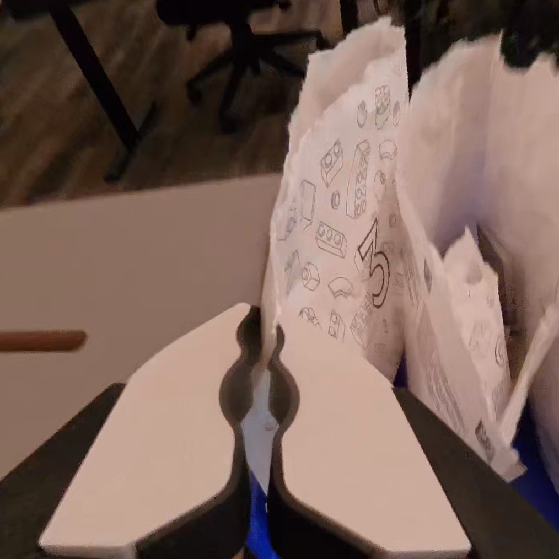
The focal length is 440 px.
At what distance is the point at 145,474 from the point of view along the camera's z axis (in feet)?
0.227

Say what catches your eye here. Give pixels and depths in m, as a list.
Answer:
- white paper bag [342, 227]: 0.164 m

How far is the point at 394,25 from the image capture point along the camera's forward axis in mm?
2198

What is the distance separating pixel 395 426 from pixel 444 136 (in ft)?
0.735

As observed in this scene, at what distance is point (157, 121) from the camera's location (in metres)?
2.241

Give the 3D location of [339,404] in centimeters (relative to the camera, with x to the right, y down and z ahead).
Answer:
(1.2, 2.6, 8.8)

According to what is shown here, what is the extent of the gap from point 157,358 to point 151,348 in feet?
0.732

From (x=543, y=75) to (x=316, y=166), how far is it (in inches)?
5.81

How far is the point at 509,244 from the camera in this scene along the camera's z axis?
10.88 inches

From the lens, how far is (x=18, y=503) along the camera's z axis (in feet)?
0.206

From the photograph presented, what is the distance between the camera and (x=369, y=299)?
0.185m

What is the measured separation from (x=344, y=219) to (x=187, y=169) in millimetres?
1835

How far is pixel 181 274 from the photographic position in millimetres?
353

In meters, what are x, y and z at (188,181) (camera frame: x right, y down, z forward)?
(-0.369, -0.371, 1.855)

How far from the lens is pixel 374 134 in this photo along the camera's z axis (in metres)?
0.176
